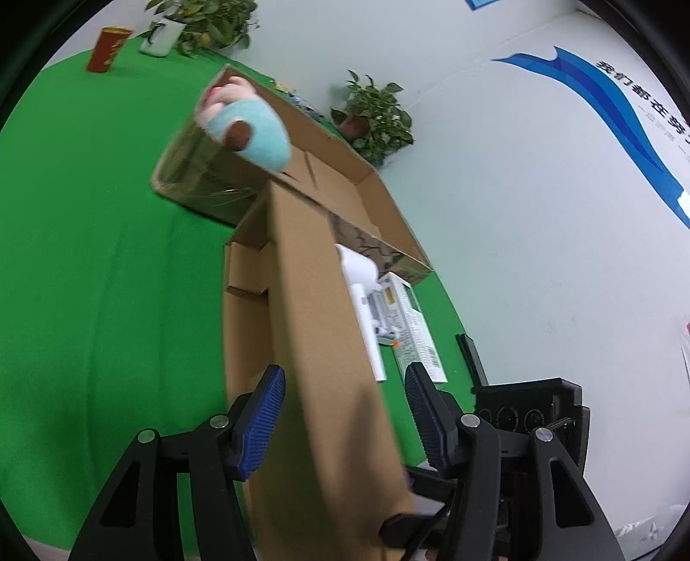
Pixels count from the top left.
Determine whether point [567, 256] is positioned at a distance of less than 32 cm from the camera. No
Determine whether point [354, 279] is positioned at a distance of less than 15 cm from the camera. No
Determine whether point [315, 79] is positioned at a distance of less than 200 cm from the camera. Yes
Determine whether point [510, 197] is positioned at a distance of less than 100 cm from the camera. Yes
